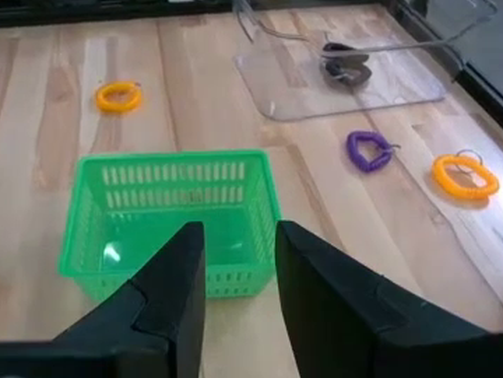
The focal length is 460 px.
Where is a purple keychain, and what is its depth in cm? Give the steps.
Location: (368, 165)
Edges: (352, 133), (384, 164)
Apparent size = √((384 − 352)² + (164 − 133)²) = 45 px
Physical size ≈ 4.7 cm
Depth = focal length × physical size ÷ apparent size = 460 × 4.7 ÷ 45 = 48.0 cm
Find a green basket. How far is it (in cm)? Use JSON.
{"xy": [144, 192], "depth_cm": 38.7}
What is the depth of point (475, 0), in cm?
48.2
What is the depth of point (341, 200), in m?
0.412
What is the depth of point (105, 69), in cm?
56.4
